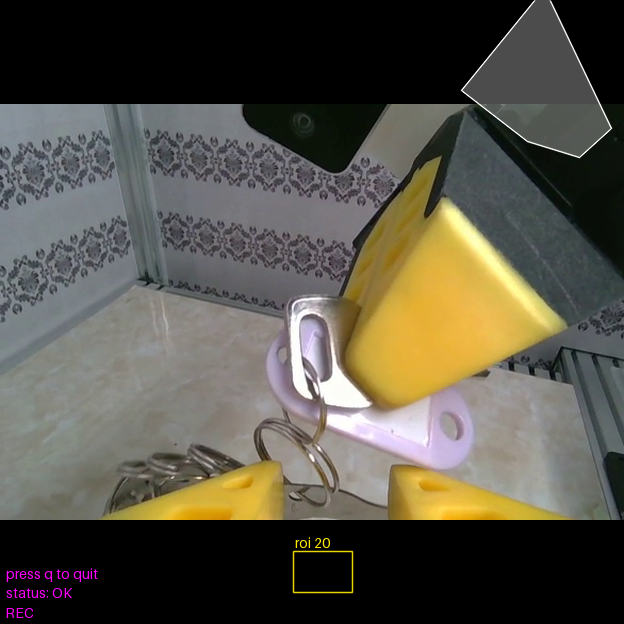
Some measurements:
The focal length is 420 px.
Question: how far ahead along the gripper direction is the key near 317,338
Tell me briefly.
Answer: Roughly 0.6 cm.

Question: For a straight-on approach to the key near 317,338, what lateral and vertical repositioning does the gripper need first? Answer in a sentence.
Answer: Go 0.4 cm left and 3.3 cm up.

